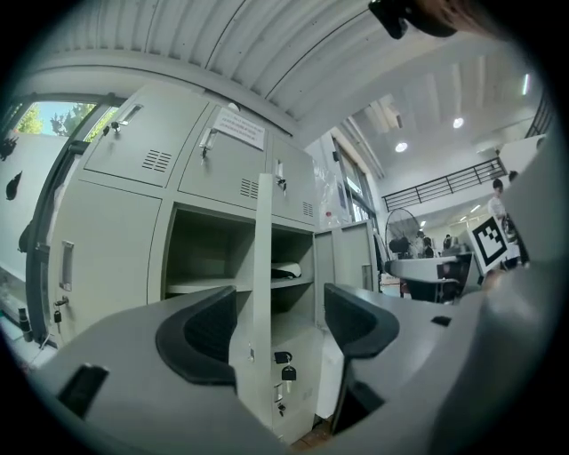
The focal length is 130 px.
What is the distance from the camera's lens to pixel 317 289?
532mm

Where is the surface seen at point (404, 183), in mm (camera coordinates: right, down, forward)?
(5232, -1775, 4495)

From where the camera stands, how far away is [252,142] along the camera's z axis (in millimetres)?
478

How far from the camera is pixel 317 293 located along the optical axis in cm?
52.6

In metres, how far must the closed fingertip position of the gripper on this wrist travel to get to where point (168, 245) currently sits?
0.32

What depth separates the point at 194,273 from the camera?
56.7 cm

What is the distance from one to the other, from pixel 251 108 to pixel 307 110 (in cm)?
66.5

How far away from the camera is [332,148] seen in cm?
237.8

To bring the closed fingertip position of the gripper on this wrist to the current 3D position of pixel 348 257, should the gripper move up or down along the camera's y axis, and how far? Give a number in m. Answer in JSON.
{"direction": "down", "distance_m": 0.066}

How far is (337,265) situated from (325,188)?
24.36 inches

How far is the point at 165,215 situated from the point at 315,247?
545mm

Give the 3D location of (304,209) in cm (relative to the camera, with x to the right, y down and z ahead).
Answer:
(9.3, -6.9, 59.3)

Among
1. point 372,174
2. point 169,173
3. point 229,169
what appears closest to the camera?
point 169,173

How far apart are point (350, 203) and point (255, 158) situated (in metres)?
3.02

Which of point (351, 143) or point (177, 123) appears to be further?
point (351, 143)

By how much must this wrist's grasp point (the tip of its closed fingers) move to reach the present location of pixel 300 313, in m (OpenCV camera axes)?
(0.081, 0.401, 0.500)

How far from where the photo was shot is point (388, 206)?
5.22m

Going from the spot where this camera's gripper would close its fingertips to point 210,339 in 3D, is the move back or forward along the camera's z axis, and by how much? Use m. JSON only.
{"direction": "back", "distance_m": 0.058}

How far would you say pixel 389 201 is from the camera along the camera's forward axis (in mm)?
5188

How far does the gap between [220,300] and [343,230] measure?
50.2 centimetres

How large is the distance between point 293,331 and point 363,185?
555.9cm

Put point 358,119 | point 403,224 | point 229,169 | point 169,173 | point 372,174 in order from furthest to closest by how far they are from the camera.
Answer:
1. point 372,174
2. point 358,119
3. point 403,224
4. point 229,169
5. point 169,173

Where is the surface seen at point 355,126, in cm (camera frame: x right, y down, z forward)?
(223.8, -307.2, 335.9)

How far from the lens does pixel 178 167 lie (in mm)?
293

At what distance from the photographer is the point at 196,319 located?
1.85 inches

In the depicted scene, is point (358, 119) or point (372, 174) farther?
point (372, 174)

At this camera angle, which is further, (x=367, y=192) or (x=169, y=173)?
(x=367, y=192)
